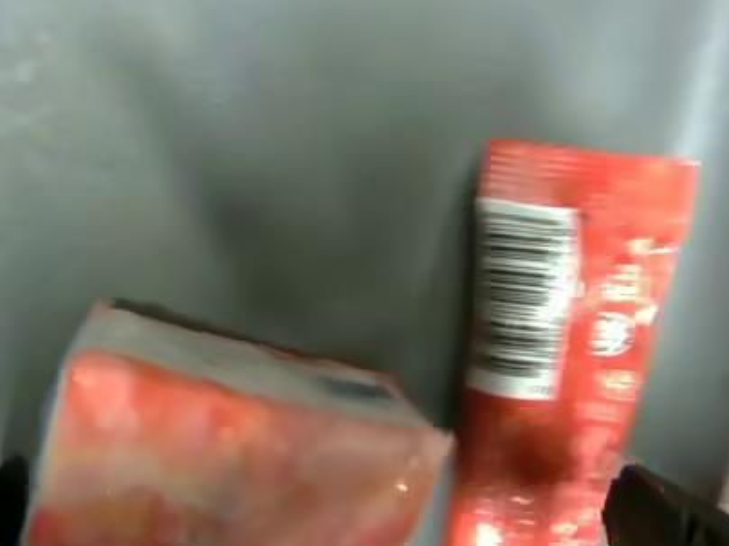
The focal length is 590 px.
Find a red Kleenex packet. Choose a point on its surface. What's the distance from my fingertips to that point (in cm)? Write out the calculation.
Where the fingertips would meet: at (312, 498), depth ≈ 9.5 cm
Red Kleenex packet: at (239, 464), depth ≈ 7.4 cm
Forward = object depth - fingertip depth = 7.4 - 9.5 = -2.1 cm
Right of the fingertips ≈ -0.9 cm
Down from the fingertips ≈ -1.2 cm
Straight-line distance = √(forward² + right² + down²) = √((-2.1)² + (-0.9)² + (-1.2)²) = 2.6 cm
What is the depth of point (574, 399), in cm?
9.8
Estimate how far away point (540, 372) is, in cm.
9.7
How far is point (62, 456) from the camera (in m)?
0.072
